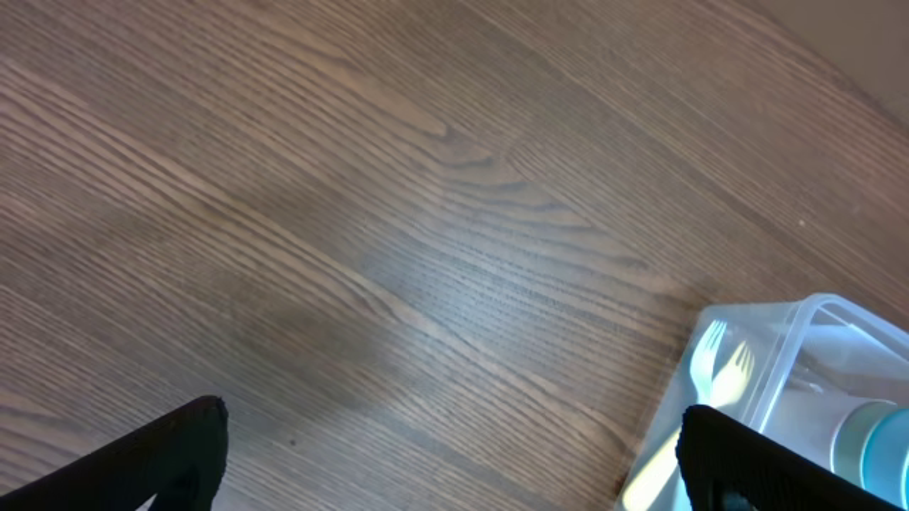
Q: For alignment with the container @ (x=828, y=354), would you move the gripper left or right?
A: Right
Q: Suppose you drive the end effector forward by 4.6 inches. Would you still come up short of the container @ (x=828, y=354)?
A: Yep
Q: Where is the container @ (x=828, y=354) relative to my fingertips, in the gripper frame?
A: Right by 11.2 inches, then down by 5.8 inches, then forward by 8.3 inches
